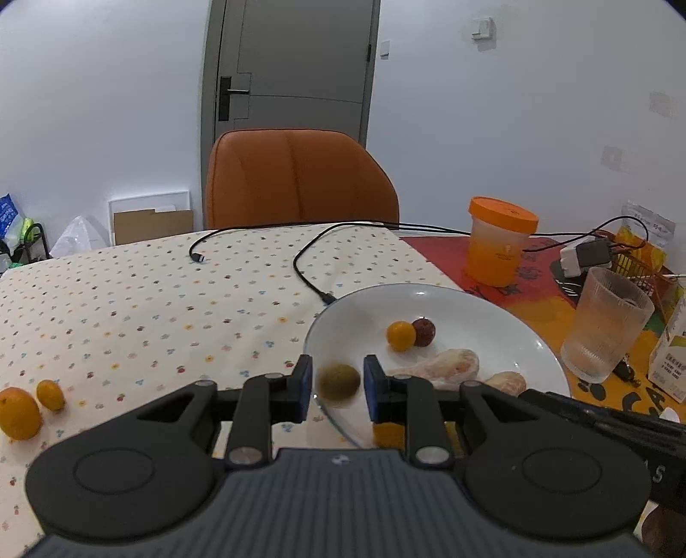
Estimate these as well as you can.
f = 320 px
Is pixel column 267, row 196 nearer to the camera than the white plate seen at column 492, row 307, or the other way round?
The white plate seen at column 492, row 307

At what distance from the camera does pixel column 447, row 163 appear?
About 1.076 m

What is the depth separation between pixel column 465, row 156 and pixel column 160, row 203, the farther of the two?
About 0.402 m

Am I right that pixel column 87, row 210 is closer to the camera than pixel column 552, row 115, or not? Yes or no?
No

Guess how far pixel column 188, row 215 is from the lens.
About 1.436 m

